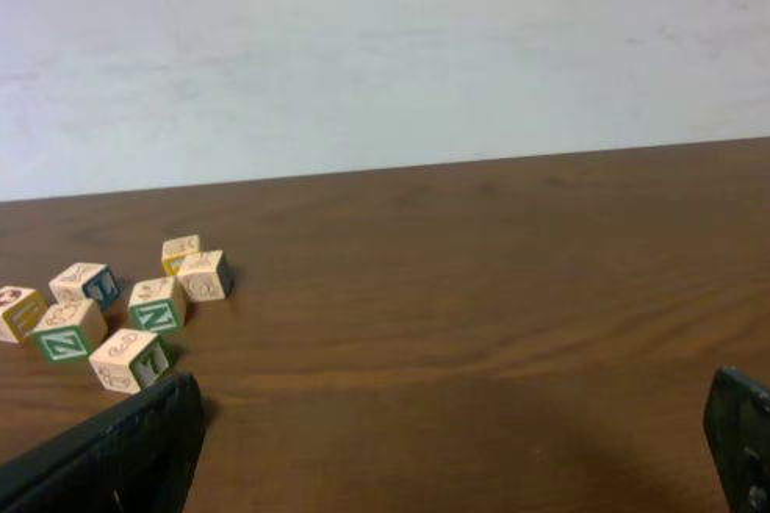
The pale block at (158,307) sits 13 inches from the gripper's fingertips.
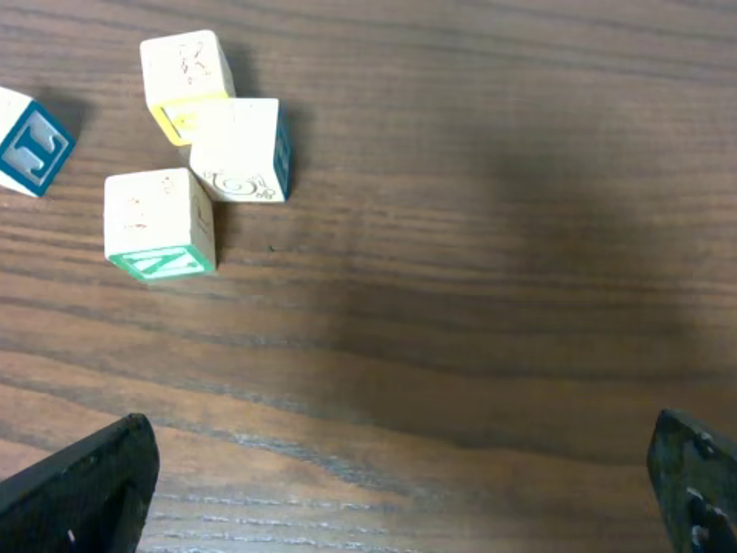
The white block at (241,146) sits 5 inches from the gripper's fingertips.
